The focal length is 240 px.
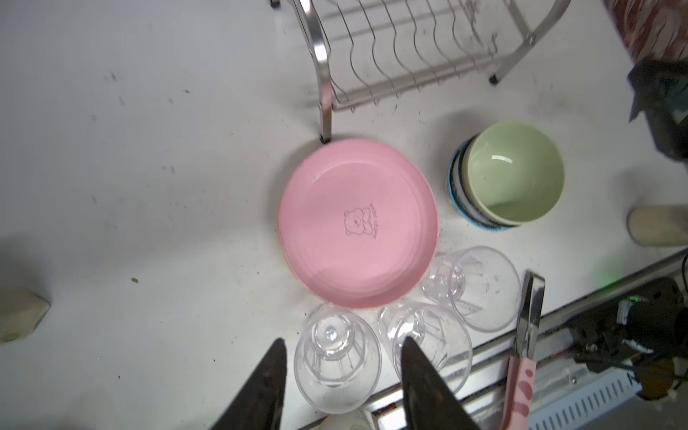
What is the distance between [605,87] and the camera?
44.2cm

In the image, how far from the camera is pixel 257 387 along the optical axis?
6.9cm

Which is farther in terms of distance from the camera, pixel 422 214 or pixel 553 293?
pixel 553 293

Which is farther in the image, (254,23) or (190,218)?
(254,23)

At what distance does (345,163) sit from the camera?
0.323 m

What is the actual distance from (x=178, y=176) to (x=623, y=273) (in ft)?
2.235

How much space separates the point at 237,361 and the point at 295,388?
0.257 feet

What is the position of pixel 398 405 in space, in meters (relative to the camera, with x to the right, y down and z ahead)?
(0.072, 0.237, 0.312)

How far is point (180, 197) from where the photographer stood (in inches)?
12.70

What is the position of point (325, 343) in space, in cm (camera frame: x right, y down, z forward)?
(-2.2, 16.2, 31.3)

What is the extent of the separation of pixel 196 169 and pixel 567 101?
61.5cm

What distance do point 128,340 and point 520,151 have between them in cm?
52.5

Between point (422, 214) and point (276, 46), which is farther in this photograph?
point (276, 46)

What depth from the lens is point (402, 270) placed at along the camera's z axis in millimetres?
314

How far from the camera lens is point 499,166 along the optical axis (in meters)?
0.324

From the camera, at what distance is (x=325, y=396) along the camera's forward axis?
11.93 inches

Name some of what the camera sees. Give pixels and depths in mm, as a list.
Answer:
- blue-patterned bowl [456, 186]: 302 mm

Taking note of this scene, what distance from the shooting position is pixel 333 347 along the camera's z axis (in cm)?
31.3
